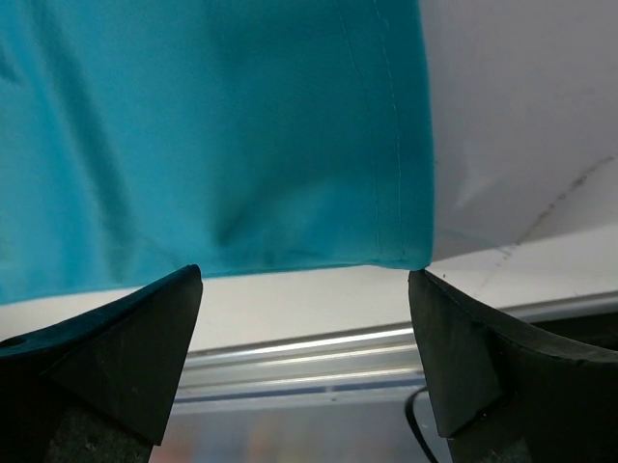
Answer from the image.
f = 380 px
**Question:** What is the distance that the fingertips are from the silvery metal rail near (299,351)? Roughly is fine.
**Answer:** The silvery metal rail near (299,351) is 97 millimetres away.

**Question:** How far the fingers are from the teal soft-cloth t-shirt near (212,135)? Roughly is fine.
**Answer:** About 63 millimetres.

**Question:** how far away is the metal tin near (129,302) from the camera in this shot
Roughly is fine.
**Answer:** I'd need a view that shows the metal tin, and this one doesn't.

